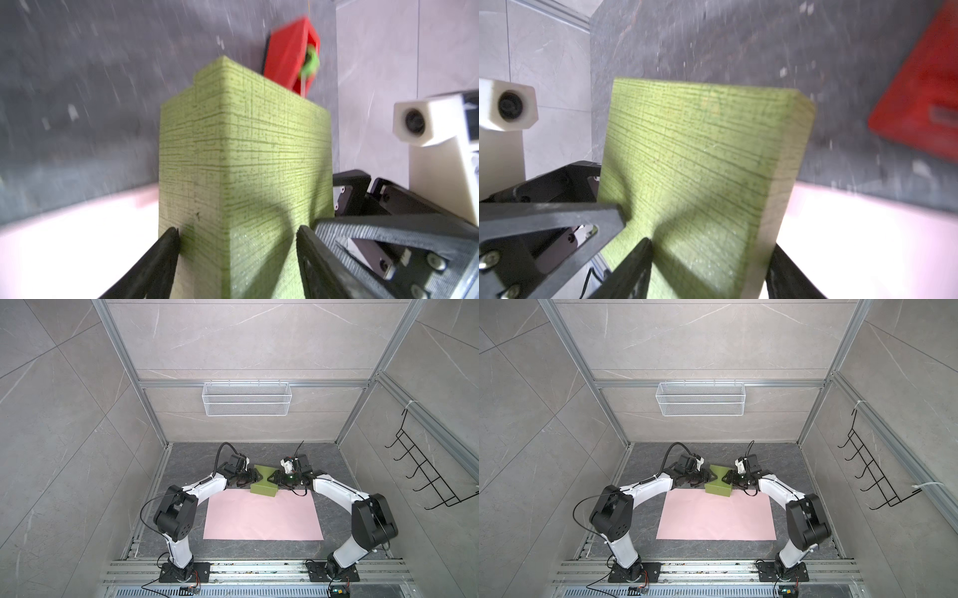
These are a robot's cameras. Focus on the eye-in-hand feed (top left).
Left or right: which way must the jaws travel to line up with the red tape dispenser located at (290, 56)?
right
From where the fingers are now, what move reaches the gift box located at (246, 155)? Give all three directions. I need it in centimeters. Just the number. Count left and down and forward as positive.
[-0.4, -5.2, -0.1]
What movement along the gripper's own three axes takes its tips to the paper located at (65, 246) in centimeters? Just the number. Use signs: + is left and down and forward.
[+12.9, +3.4, +1.9]
What's the remaining forward stroke to the red tape dispenser located at (290, 56) in centimeters? Just the number.
19.4
How much do I need to move up or down, in my own frame, to center the gripper on the red tape dispenser located at (290, 56) in centimeters? Just the number. Use signs: + is down.
-8.3
